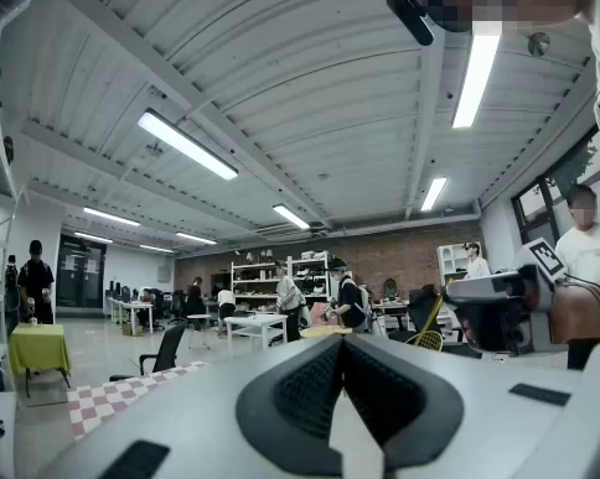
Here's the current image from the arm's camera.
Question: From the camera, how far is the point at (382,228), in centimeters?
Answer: I'd estimate 428.2 cm.

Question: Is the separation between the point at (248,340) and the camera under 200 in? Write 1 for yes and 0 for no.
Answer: 1

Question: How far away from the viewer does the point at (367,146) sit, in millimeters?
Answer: 2166 mm from the camera.

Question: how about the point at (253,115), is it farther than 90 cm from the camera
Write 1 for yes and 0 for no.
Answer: 1

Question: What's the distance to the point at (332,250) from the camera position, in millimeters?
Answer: Somewhere near 4928 mm.

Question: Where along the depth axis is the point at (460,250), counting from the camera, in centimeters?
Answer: 333.1 cm or so.

